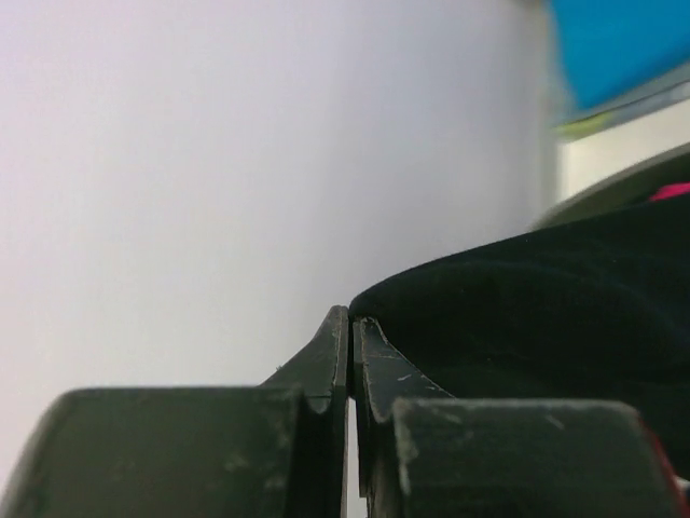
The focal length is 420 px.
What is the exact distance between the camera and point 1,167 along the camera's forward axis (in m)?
0.291

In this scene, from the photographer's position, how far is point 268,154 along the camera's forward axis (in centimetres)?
38.7

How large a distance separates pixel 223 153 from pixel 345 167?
12.2 cm

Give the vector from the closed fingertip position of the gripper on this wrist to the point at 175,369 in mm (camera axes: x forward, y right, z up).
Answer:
(175, -137, -66)

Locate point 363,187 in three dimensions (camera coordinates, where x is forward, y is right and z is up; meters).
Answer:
(0.435, 0.014, 0.075)

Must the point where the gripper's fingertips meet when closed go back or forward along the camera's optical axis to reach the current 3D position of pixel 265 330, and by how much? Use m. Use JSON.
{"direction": "forward", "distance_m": 0.215}

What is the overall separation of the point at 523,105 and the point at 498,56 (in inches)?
2.92

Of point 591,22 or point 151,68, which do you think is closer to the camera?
point 151,68

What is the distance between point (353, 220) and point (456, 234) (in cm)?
14.0

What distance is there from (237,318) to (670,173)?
380 mm

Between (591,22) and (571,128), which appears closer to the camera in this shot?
(591,22)

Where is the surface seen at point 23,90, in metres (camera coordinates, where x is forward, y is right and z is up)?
(0.299, -0.235, 0.122)

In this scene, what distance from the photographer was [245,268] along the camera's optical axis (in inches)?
14.28

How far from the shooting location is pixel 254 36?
1.292 ft

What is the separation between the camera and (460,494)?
0.029 meters

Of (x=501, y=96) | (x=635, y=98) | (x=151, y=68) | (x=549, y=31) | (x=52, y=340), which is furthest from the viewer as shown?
(x=501, y=96)

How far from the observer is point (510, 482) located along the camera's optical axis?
30 millimetres

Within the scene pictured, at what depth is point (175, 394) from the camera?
34 millimetres

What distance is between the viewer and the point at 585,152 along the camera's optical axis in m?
0.474

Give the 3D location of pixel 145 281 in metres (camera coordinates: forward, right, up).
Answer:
(0.322, -0.158, -0.016)

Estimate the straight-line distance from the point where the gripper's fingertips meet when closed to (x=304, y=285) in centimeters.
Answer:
24.3

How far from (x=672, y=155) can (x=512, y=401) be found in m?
0.403

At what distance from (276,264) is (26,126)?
20.9cm

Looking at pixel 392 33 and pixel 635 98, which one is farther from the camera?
pixel 392 33

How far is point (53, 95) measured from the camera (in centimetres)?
30.8

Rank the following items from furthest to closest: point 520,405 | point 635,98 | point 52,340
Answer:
point 635,98 → point 52,340 → point 520,405

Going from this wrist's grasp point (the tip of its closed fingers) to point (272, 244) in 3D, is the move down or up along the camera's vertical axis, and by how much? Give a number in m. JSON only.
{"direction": "up", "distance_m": 0.033}
